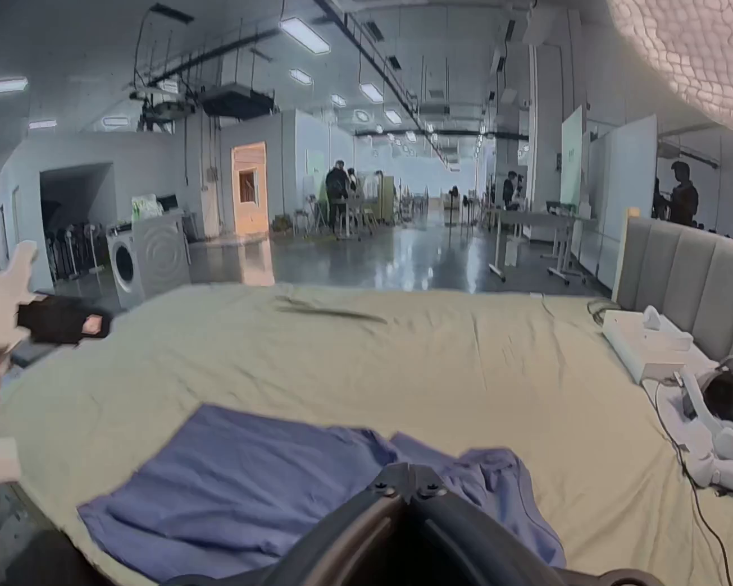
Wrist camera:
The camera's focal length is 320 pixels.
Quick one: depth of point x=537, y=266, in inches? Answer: 142.5 in
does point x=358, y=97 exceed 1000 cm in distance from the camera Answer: no
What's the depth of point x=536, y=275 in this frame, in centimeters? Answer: 323.1 cm
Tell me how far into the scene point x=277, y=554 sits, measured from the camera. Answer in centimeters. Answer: 25.1 cm
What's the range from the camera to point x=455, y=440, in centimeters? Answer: 42.3 cm
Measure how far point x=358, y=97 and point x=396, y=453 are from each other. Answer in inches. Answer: 306.1 in
